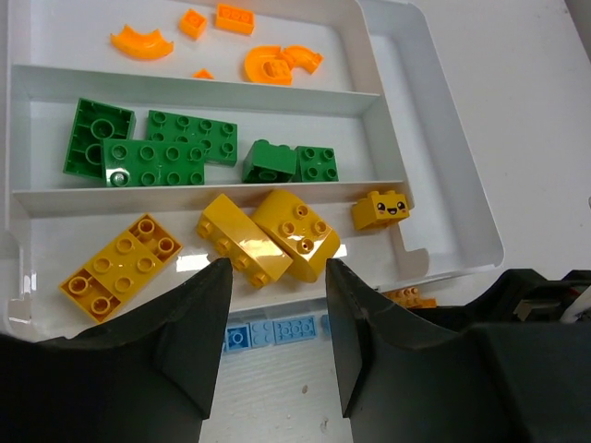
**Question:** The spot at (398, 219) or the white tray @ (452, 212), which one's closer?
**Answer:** the spot at (398, 219)

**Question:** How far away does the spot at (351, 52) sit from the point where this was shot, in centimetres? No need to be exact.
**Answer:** 34 centimetres

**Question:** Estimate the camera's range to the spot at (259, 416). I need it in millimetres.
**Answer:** 233 millimetres

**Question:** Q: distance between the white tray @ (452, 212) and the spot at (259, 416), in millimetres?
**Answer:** 245 millimetres

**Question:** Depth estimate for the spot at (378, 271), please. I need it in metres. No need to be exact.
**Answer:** 0.29 metres

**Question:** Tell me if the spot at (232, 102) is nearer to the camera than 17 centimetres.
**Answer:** no

